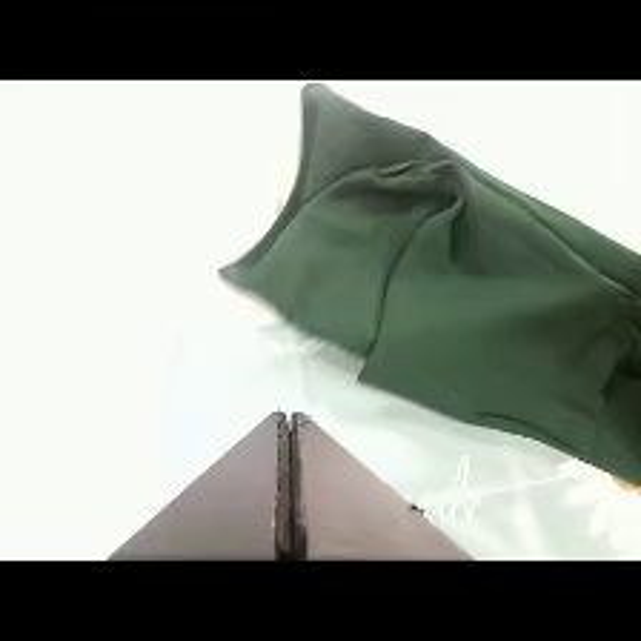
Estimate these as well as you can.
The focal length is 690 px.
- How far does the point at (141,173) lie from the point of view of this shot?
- 16.8in
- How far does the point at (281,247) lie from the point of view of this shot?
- 17.5in
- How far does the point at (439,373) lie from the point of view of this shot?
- 17.9in
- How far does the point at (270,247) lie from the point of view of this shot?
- 17.4in
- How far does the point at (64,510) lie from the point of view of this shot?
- 15.3in
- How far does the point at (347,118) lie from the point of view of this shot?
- 18.2in
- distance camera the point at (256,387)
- 16.8in
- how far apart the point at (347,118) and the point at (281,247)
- 4.0in
